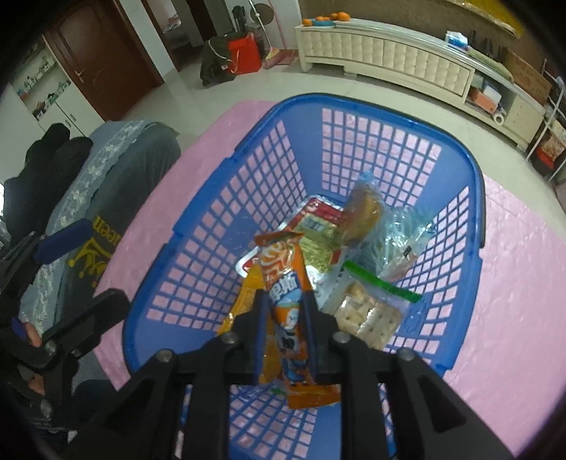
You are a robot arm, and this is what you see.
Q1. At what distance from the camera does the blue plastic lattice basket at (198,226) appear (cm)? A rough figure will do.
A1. It's about 14 cm away.

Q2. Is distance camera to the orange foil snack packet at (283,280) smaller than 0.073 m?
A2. no

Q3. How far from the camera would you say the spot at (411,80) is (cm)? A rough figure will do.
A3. About 87 cm.

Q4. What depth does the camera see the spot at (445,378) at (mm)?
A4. Looks like 151 mm.

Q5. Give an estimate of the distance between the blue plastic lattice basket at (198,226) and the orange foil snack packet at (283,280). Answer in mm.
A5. Somewhere around 68 mm.

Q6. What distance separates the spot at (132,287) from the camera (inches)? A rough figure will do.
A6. It's about 10 in away.

